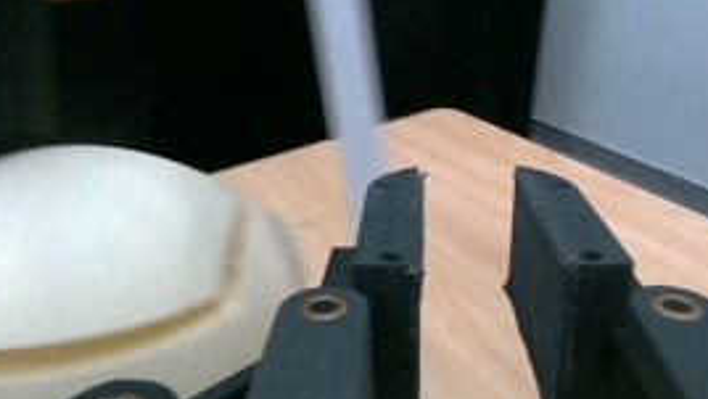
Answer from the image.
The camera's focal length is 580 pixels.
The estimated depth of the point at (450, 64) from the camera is 1.4 metres.
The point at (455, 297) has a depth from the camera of 0.4 metres.
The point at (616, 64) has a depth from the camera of 1.6 metres.
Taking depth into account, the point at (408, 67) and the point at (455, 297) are 1.0 metres apart.
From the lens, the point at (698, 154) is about 1.5 metres away.
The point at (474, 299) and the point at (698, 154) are 1.4 metres apart.
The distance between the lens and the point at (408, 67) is 1.3 metres.
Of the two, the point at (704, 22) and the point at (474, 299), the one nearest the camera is the point at (474, 299).
